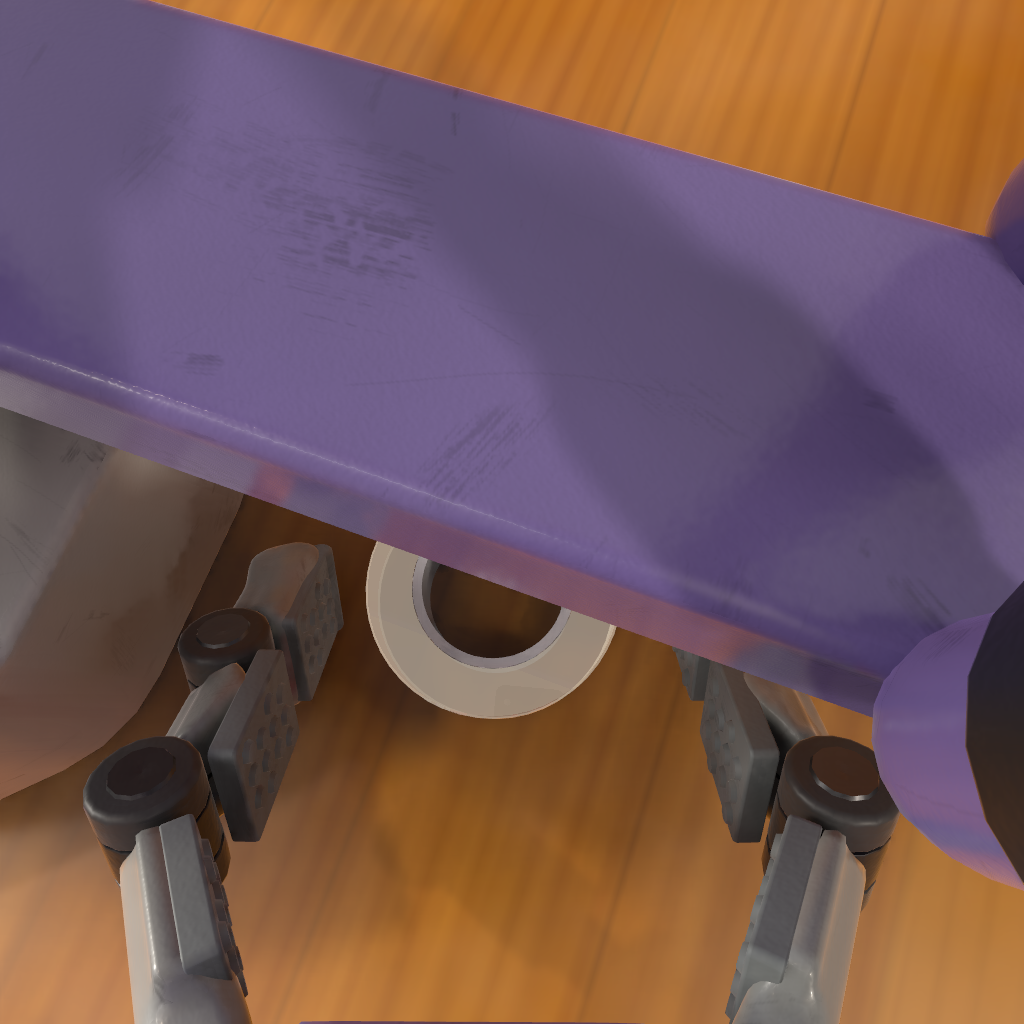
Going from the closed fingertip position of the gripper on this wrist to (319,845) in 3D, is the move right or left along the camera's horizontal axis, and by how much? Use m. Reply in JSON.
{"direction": "left", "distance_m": 0.032}

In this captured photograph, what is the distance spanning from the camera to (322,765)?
0.456 feet

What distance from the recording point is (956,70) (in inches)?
6.99

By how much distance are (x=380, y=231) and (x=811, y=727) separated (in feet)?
0.254

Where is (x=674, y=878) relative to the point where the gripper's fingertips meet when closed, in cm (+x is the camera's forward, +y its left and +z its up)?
(0.4, -3.0, -4.7)

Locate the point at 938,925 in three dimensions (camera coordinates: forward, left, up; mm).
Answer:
(130, -73, -71)

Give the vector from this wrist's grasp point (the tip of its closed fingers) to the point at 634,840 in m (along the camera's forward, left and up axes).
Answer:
(0.005, -0.024, -0.041)

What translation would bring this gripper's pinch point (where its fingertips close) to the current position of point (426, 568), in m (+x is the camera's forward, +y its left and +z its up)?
(0.009, 0.014, 0.007)

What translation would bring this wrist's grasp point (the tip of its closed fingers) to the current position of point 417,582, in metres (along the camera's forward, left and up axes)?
(0.006, 0.015, 0.005)

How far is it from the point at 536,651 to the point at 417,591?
2.4 centimetres

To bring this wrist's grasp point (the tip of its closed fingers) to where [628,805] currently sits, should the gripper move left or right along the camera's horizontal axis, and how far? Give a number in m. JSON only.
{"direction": "right", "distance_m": 0.023}

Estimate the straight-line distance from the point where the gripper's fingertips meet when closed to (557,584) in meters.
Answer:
0.063

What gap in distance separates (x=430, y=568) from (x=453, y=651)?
18 mm

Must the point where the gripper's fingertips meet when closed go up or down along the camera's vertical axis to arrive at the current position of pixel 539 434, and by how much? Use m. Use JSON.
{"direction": "up", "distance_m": 0.023}

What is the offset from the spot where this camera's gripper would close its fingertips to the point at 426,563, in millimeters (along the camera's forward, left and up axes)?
(7, 13, 8)

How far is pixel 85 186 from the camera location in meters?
0.068

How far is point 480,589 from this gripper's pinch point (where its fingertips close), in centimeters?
1.8

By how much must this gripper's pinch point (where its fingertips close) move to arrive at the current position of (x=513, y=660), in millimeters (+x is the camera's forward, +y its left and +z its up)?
(2, -2, -8)

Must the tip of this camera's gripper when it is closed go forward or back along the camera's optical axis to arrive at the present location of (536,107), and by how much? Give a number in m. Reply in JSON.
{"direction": "forward", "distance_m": 0.048}

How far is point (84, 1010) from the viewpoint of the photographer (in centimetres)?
12.9
